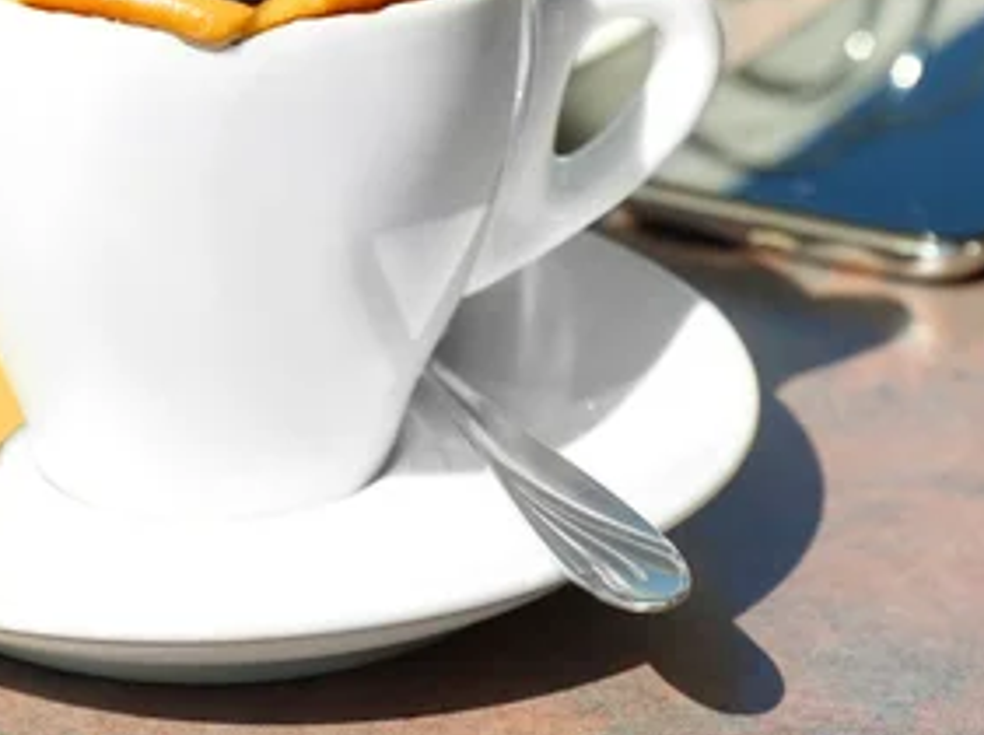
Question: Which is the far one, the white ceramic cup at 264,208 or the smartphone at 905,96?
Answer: The smartphone

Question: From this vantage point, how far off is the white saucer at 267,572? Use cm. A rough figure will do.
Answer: 49 cm

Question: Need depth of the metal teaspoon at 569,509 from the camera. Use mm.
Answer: 493 mm

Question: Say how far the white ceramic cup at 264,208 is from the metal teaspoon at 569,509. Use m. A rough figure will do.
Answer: 0.06 m

